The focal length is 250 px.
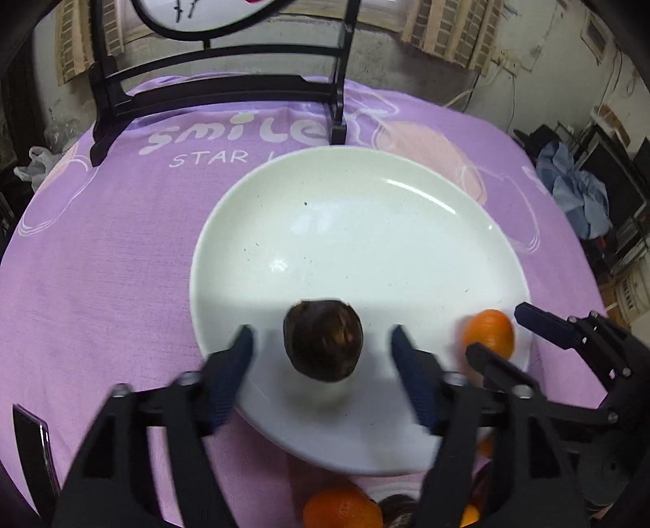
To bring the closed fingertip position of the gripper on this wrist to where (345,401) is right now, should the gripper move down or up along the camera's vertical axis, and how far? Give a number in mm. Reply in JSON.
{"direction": "down", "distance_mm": 43}

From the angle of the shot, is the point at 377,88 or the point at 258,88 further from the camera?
the point at 377,88

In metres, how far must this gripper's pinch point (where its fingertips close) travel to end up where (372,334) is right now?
0.043

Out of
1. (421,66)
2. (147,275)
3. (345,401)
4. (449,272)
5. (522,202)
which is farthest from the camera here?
(421,66)

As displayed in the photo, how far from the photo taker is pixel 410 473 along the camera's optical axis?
3.43 inches

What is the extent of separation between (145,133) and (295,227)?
283 millimetres

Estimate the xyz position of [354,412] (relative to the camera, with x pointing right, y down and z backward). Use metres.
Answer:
(0.019, 0.085, -0.127)

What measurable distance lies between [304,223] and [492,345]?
163 mm

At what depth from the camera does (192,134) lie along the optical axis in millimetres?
243

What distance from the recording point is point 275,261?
173mm

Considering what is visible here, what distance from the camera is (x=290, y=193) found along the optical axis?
20.1cm

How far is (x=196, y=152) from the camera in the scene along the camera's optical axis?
0.732 feet

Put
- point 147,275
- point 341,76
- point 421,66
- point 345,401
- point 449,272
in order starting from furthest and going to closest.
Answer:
point 421,66
point 341,76
point 449,272
point 147,275
point 345,401

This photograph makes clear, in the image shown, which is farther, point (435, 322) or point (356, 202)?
point (356, 202)

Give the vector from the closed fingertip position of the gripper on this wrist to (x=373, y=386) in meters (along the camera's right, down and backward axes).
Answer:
(0.032, 0.037, -0.007)

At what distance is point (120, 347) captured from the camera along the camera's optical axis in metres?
0.125

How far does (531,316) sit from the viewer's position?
12.6 centimetres

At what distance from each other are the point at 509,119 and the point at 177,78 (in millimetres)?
1304

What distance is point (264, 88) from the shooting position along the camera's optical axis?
10.08 inches

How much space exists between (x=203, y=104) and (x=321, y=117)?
0.540ft

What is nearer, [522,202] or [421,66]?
[522,202]

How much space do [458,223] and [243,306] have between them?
0.660ft

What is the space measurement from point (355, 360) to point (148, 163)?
0.927 feet

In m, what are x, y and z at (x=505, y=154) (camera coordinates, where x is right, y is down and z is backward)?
(0.337, -0.205, -0.330)

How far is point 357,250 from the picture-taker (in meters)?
0.188

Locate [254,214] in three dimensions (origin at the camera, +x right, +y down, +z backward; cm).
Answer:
(-5.0, -4.0, -18.1)

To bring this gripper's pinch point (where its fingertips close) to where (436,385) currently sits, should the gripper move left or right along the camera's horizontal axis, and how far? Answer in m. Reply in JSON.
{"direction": "right", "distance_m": 0.041}
